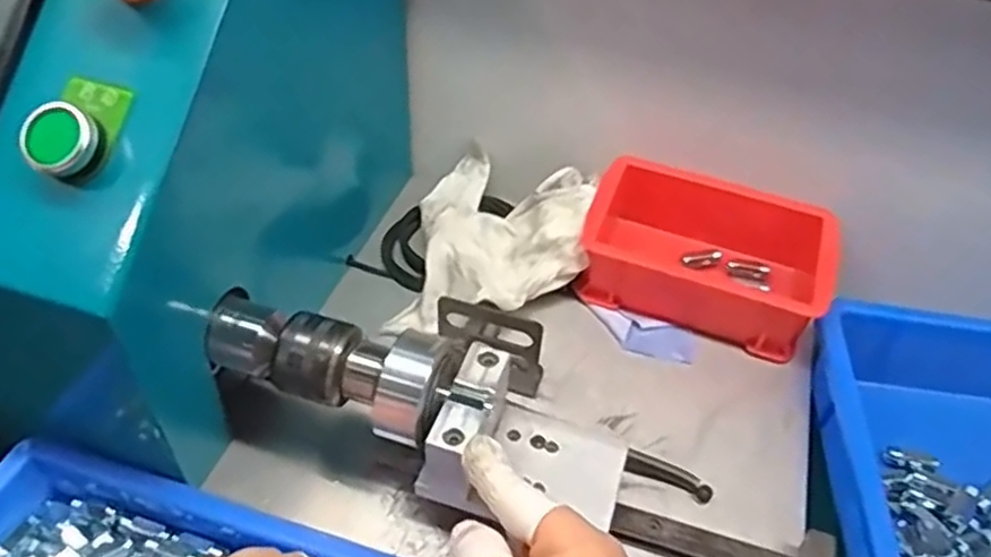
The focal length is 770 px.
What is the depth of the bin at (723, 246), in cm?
50.0
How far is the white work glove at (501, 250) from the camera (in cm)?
51.2
